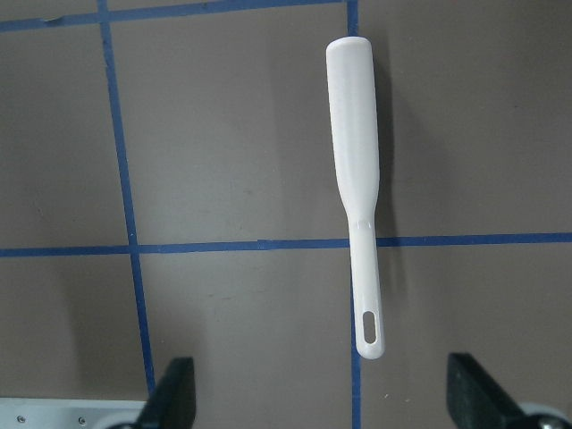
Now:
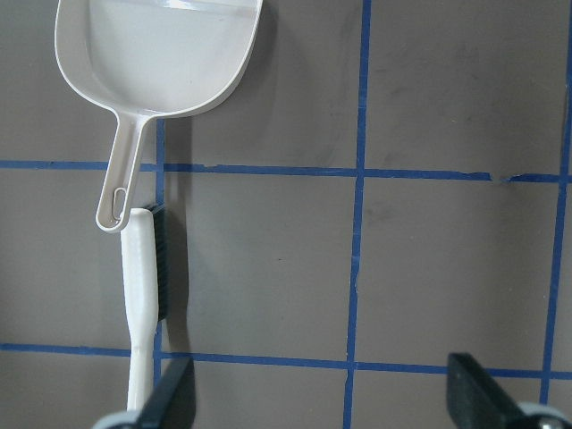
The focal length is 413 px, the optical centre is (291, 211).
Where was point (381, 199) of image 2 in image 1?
out of view
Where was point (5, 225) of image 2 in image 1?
[150, 95]
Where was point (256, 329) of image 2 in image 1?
[483, 199]
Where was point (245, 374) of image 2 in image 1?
[469, 256]
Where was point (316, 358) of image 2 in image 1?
[561, 230]
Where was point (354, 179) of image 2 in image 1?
out of view
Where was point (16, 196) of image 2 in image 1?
[161, 54]
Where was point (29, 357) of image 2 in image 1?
[196, 259]
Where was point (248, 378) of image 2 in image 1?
[472, 261]
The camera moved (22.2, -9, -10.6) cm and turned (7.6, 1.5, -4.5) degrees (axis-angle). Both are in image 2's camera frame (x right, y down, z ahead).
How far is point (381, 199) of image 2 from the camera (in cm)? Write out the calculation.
Match in image 1: out of view, so can't triangulate
Depth by eye ≈ 49.6 cm
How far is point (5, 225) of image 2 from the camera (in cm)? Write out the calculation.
Match in image 1: (150, 95)
Lens distortion: small
Without the rotation = (150, 95) rotated by (-7.6, -1.5, 4.5) degrees = (149, 141)
Parallax in x = 149 − 5 = 144 px
Pixels from centre = 149 − 291 = -142 px
Depth = (focal length × move right − pixels from centre × move ahead) / parallax = (413 × 22.2 − (-142) × (-10.6)) / 144 = (9168.6 − 1505.2) / 144 = 7663.4 / 144 = 53.2 cm
